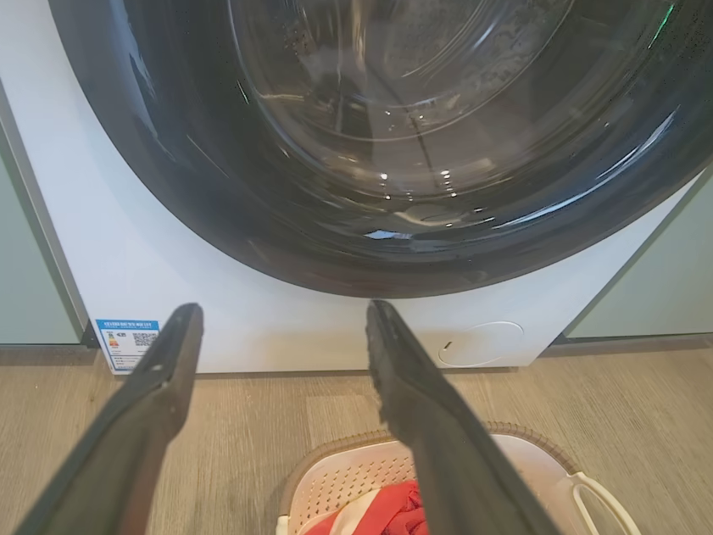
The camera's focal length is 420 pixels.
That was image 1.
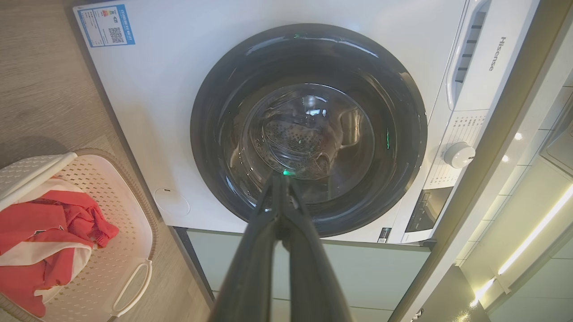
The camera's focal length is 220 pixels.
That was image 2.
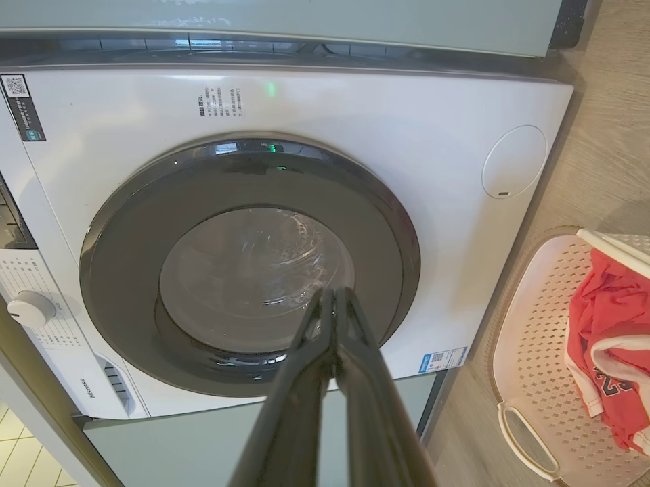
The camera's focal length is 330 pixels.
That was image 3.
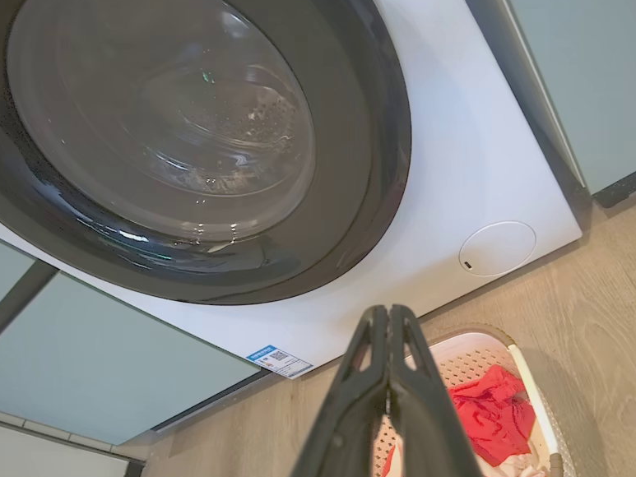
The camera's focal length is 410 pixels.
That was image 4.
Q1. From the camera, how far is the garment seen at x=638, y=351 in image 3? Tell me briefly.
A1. Somewhere near 34.1 cm.

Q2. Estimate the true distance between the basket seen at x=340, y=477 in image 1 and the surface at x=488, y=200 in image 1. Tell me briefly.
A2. Around 29.9 cm.

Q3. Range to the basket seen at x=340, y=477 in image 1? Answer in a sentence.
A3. Its depth is about 41.8 cm.

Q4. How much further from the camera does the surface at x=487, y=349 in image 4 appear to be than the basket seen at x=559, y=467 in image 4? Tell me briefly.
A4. 15.1 cm more distance.

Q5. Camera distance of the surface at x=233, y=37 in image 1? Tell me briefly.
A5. Estimated at 25.5 cm.

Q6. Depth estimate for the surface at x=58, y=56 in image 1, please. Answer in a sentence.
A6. The surface at x=58, y=56 in image 1 sits about 22.8 cm away.

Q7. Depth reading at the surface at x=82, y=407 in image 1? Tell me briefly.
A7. Estimated at 48.5 cm.

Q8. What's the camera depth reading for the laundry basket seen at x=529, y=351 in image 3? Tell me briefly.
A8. About 49.2 cm from the camera.

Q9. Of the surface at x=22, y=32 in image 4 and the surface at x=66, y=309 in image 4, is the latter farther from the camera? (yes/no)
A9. Yes.

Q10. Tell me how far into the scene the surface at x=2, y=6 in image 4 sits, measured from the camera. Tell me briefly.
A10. 39.0 cm or so.

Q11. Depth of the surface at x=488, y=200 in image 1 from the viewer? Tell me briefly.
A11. Around 36.7 cm.

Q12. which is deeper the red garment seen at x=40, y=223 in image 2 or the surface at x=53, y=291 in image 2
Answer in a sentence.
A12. I think the surface at x=53, y=291 in image 2.

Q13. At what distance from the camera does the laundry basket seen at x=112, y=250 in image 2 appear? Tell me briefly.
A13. Roughly 47.2 cm.

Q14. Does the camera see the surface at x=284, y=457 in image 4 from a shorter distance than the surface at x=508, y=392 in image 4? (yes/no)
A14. No.

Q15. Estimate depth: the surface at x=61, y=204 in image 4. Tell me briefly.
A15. Approximately 52.0 cm.

